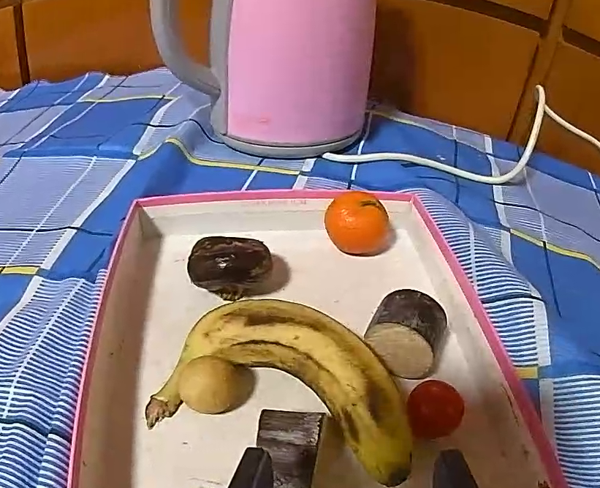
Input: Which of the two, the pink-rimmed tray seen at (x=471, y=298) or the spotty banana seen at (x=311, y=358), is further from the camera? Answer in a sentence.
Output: In this photo, of the pink-rimmed tray seen at (x=471, y=298) and the spotty banana seen at (x=311, y=358), the more distant one is the pink-rimmed tray.
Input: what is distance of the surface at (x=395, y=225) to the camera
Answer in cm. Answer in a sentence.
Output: The range from the camera to the surface at (x=395, y=225) is 30.6 cm.
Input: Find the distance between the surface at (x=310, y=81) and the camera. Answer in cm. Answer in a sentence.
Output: The distance from the camera to the surface at (x=310, y=81) is 35.0 cm.
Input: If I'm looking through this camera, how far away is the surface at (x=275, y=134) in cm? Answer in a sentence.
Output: The surface at (x=275, y=134) appears at a camera distance of 37.3 cm.
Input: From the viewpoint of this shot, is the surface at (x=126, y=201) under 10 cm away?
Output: No.
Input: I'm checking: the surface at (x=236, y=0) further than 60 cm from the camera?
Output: No.
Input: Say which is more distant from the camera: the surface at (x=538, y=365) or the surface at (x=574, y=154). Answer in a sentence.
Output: Measured from the camera, the farther of the surface at (x=538, y=365) and the surface at (x=574, y=154) is the surface at (x=574, y=154).
